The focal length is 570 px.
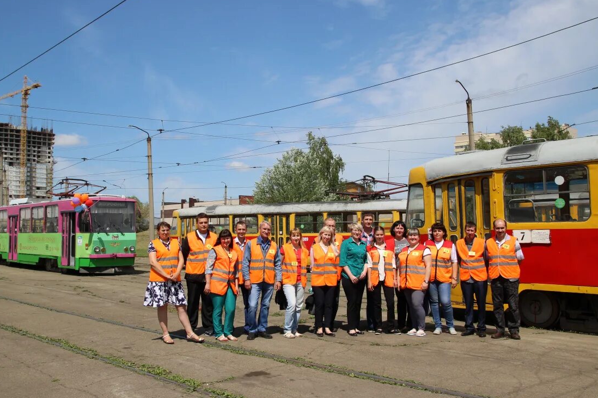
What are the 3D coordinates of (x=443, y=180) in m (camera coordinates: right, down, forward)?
(2.68, -0.34, 10.58)

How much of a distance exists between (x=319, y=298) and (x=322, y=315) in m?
0.29

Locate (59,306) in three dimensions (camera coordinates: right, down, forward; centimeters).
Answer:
(-530, 239, 1246)

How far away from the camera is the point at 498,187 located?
9597 mm

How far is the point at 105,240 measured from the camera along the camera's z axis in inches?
858

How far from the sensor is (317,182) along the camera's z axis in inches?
1954

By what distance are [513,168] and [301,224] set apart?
13.6 metres

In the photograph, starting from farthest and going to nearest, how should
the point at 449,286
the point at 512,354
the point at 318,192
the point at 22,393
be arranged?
the point at 318,192 → the point at 449,286 → the point at 512,354 → the point at 22,393

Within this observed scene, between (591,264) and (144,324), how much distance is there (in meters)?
7.42

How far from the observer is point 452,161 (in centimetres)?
1045

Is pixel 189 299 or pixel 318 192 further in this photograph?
pixel 318 192

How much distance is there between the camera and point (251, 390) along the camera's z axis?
227 inches

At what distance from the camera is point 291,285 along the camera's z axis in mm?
8605

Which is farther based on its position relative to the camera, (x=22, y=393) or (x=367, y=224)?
(x=367, y=224)

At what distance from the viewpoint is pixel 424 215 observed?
36.4ft

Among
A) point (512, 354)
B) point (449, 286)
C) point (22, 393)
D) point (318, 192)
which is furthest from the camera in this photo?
point (318, 192)

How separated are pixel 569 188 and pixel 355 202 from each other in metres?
13.1

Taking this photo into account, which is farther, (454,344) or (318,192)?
(318,192)

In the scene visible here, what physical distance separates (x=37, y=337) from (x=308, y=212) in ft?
47.2

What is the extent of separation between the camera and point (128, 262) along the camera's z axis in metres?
22.4

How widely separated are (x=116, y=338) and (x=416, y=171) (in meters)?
6.43

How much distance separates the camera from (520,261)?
8.74 m

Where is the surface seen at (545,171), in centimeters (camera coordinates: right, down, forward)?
(396, -44, 915)
